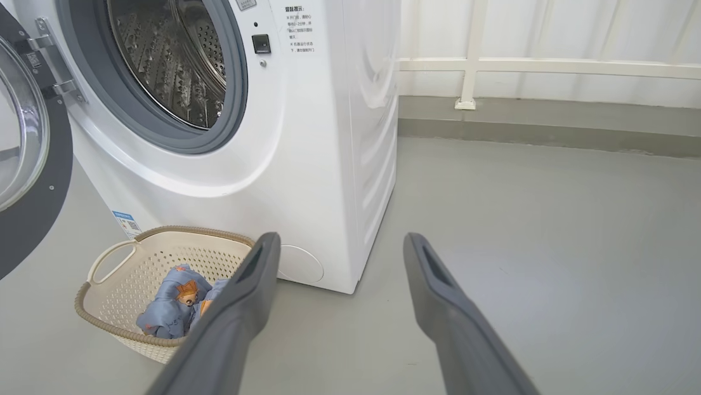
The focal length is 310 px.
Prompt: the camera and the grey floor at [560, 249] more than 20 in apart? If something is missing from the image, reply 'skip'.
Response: Yes.

